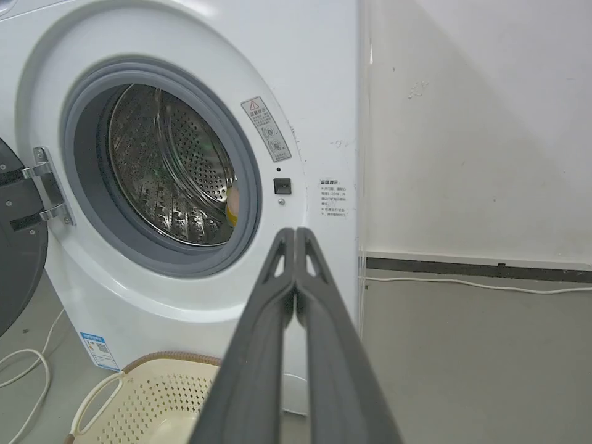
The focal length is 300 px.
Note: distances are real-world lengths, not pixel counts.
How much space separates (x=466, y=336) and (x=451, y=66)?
2.153 ft

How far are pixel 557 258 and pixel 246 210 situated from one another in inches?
36.23

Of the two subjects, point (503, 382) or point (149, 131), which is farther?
point (503, 382)

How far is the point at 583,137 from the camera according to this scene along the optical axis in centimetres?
71.7

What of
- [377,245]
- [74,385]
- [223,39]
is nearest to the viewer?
[223,39]

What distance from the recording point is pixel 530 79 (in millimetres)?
693

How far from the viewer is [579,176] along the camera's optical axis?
2.472 ft

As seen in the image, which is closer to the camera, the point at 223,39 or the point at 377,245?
the point at 223,39

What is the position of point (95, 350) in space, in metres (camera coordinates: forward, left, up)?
(0.672, 0.460, -0.295)

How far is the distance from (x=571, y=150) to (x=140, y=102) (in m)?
0.974

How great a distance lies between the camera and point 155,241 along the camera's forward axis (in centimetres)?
57.8

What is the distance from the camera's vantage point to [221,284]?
19.69 inches

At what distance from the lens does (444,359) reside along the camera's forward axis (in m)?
0.694

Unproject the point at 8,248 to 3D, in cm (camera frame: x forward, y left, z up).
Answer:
(45.7, 45.9, -4.3)

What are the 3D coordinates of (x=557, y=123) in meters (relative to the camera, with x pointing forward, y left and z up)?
(0.717, -0.626, 0.238)

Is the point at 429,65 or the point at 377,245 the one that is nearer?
the point at 429,65

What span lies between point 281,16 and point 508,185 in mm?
776

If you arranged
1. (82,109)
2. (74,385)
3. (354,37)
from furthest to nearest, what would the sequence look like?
(74,385) > (82,109) > (354,37)

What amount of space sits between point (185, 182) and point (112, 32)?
0.352 meters

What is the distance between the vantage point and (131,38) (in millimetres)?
361

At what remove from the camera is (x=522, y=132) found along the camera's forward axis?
2.441 feet

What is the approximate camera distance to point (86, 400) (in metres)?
0.468

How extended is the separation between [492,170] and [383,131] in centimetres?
30.1
